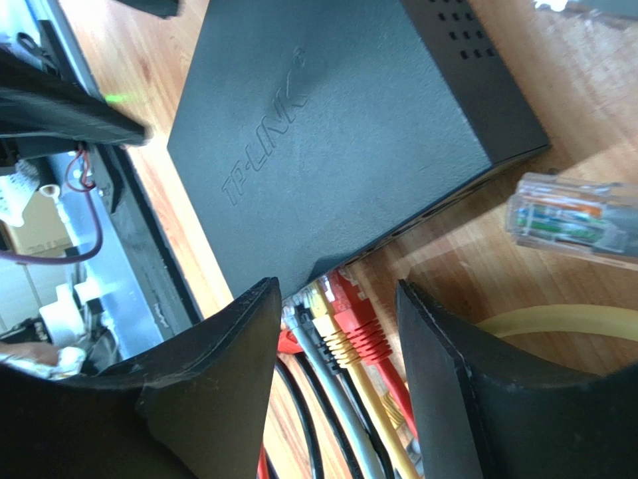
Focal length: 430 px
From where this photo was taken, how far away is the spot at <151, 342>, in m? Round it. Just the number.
0.55
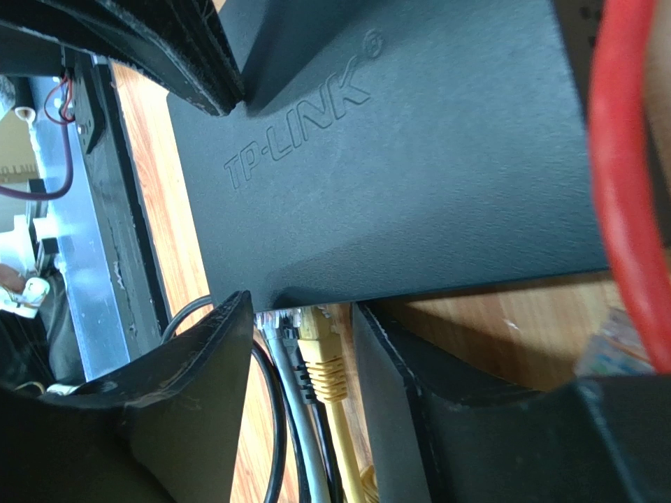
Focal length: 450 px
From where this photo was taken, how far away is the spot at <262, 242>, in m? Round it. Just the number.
0.15
